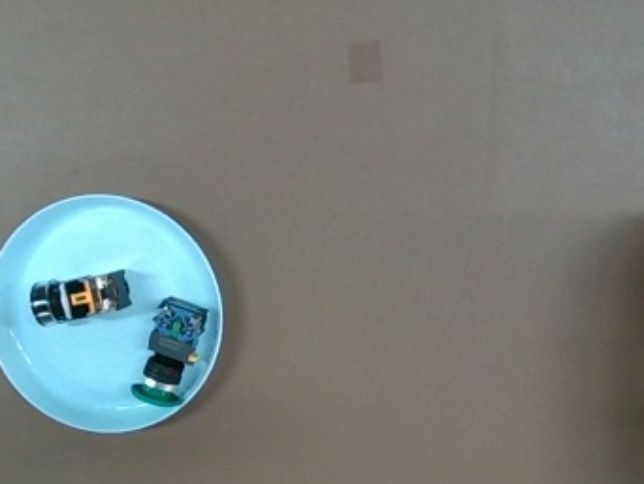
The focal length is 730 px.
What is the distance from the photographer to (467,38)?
1.779ft

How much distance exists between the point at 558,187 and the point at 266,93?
22.8 cm

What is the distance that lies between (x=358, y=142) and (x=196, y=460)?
0.922 feet

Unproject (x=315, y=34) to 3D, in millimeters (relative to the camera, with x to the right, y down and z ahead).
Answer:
(-5, -153, 548)

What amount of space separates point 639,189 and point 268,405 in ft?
1.06

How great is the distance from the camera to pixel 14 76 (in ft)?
1.84

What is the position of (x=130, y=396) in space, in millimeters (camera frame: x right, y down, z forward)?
(-152, 123, 572)

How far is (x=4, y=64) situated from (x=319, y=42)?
24.2 centimetres

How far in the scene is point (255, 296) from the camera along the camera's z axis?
56.4 cm

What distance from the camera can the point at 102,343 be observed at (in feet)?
1.88

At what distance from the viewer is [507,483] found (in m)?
0.56

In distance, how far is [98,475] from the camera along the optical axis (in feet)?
1.90

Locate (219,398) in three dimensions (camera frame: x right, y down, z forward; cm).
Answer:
(-8.1, 12.4, 57.1)

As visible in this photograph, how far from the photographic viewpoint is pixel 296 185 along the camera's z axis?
0.56 m

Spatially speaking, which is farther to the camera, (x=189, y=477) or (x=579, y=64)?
(x=189, y=477)

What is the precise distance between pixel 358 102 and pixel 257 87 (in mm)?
77

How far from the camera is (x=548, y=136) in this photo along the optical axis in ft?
1.78

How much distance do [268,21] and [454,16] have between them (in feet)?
0.45

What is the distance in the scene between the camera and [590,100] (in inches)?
21.29
